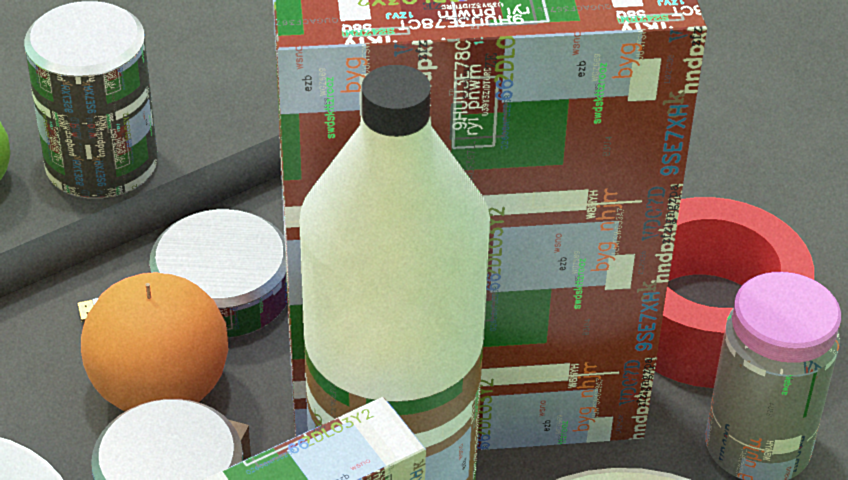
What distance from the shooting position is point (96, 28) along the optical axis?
3.787 feet

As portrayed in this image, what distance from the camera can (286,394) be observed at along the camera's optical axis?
1.084m

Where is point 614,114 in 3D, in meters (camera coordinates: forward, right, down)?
(0.890, 0.092, -0.060)

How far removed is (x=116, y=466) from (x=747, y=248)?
1.416ft

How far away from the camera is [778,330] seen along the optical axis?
38.10 inches

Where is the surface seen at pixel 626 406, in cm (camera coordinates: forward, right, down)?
(104.2, 11.4, 9.4)

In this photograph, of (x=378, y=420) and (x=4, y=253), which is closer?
(x=378, y=420)

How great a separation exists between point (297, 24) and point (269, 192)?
364mm

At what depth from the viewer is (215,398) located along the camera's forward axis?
1081mm

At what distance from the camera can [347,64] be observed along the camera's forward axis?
0.852 m

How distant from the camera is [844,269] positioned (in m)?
1.168

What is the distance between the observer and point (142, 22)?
1.340 metres

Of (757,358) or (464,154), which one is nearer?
(464,154)

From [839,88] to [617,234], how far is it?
41.4 cm

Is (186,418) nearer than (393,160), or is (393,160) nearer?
(393,160)

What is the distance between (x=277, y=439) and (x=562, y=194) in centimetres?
24.7

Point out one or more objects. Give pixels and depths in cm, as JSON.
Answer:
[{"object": "bottle", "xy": [397, 277], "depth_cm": 82.2}]

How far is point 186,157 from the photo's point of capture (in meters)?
1.234
